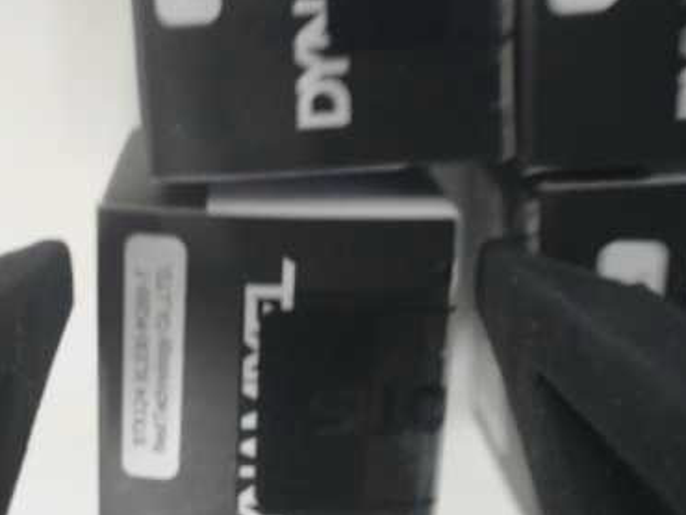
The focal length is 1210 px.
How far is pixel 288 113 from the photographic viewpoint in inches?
5.71

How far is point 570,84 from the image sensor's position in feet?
0.487

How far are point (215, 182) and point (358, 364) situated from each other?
0.030 m

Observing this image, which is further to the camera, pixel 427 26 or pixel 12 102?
pixel 12 102

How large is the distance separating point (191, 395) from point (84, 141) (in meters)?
0.063

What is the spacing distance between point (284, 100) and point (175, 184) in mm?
21

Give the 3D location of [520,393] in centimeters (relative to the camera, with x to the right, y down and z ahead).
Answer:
(2.1, 1.6, 14.6)

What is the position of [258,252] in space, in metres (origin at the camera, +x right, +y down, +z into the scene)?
(-0.011, -0.001, 0.151)

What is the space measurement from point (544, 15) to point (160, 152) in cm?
4.9

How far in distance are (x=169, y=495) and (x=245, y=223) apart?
3.9cm

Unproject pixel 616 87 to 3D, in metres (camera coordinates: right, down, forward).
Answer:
(0.033, -0.021, 0.149)

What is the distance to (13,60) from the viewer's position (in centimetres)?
19.5

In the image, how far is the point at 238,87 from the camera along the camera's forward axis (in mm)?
144

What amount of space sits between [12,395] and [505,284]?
6.0 centimetres

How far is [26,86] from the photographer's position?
0.197m

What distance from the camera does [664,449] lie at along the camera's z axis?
0.099m

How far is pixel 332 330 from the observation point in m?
0.155

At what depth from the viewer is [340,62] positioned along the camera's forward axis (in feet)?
0.472

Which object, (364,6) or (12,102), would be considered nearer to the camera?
(364,6)

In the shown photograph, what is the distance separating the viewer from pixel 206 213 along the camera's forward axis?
149 mm
